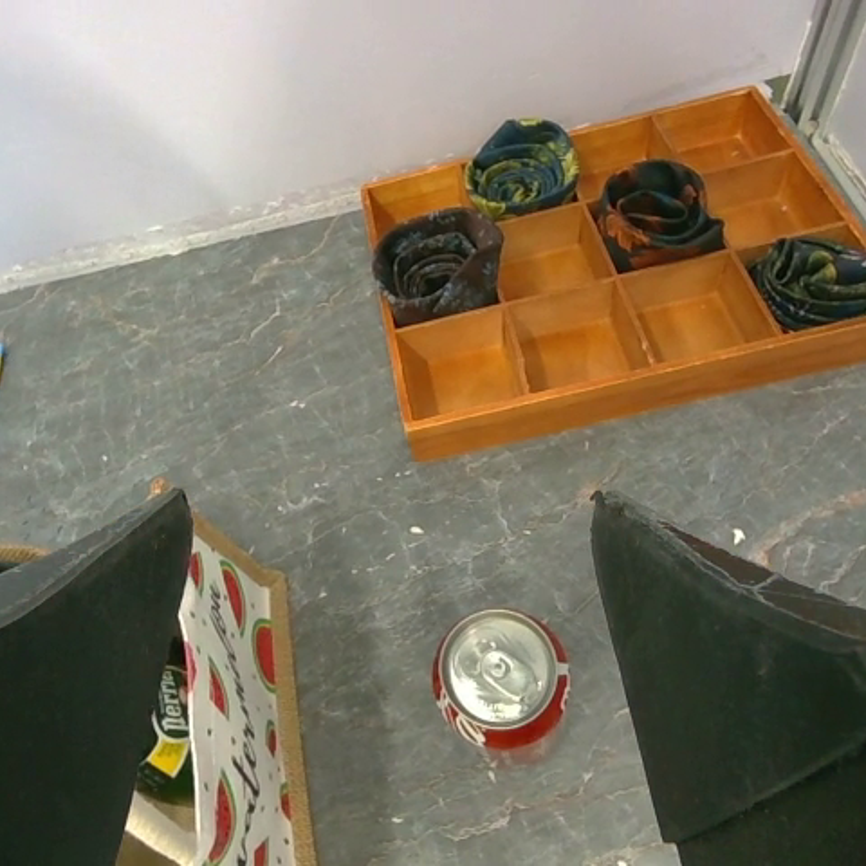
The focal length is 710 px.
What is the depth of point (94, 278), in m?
0.687
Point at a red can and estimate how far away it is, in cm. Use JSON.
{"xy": [502, 682], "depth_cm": 31.7}
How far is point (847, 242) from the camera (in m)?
0.497
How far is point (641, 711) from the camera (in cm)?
11.9
